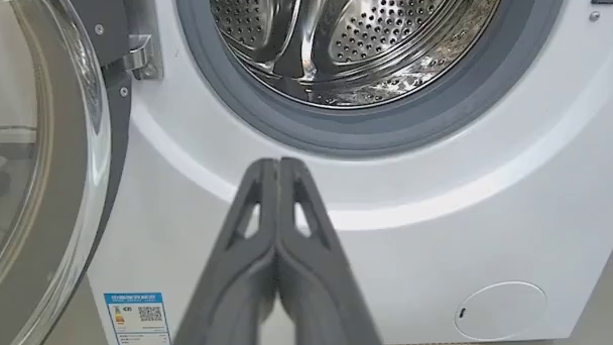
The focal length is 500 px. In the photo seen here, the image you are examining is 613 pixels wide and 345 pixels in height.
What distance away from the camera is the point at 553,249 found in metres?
0.578

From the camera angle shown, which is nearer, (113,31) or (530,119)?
(113,31)

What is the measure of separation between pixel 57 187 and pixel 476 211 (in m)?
0.412

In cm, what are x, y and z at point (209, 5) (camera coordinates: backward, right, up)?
(-41.6, -8.6, 14.5)

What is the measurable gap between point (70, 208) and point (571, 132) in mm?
457

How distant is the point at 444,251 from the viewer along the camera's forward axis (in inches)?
22.40

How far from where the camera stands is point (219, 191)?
1.665ft

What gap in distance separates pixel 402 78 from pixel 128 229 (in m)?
0.333

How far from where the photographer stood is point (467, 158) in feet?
1.706

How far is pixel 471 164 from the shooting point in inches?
20.63

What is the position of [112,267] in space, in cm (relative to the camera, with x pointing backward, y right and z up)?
(-55.2, -22.1, -10.8)

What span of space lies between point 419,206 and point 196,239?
24.6 cm

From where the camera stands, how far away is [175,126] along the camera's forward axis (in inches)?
18.79

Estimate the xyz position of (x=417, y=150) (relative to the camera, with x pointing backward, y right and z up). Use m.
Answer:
(-0.514, 0.114, 0.022)

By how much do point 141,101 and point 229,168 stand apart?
112 millimetres

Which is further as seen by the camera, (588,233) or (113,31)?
(588,233)

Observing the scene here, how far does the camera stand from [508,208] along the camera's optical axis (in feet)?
1.767

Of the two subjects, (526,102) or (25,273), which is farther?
(526,102)

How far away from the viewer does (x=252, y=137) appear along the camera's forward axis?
0.492 meters

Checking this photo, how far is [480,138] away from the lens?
50.8cm

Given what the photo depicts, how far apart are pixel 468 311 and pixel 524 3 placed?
1.233 ft
